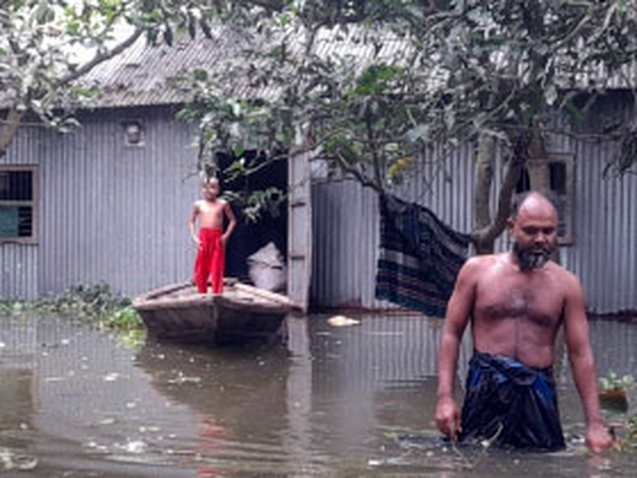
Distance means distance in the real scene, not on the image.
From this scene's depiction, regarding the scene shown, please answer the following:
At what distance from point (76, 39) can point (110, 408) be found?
691 cm

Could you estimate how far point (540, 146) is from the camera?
563 inches

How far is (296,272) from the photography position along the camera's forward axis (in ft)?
58.0

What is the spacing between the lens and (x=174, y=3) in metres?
11.6

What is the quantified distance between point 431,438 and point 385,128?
3.49 metres

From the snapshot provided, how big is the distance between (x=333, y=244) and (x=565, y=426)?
10125 mm

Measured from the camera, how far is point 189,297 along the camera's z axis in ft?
42.9

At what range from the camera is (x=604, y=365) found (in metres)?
12.1

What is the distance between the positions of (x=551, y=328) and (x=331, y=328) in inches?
353

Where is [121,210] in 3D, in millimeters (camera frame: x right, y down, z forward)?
(-2870, -415, 19031)

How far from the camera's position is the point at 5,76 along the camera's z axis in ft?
49.3

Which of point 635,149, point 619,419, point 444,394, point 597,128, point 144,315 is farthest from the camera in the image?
point 597,128

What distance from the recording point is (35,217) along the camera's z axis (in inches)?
772

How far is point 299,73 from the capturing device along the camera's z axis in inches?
430

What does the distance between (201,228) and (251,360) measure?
10.8 ft

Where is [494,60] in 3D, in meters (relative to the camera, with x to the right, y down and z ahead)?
(1.30, -1.32, 9.92)

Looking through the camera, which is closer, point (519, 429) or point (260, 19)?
point (519, 429)

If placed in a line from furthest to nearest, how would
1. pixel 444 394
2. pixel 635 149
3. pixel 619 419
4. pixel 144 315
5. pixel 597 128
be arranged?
pixel 597 128, pixel 144 315, pixel 635 149, pixel 619 419, pixel 444 394

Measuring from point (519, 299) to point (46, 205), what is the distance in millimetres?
13511

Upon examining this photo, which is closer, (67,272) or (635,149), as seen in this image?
(635,149)

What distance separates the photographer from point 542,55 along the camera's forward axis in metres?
9.14

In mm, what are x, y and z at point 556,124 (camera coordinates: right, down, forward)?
(3047, -1472, 17247)

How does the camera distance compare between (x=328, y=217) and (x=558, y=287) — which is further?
(x=328, y=217)
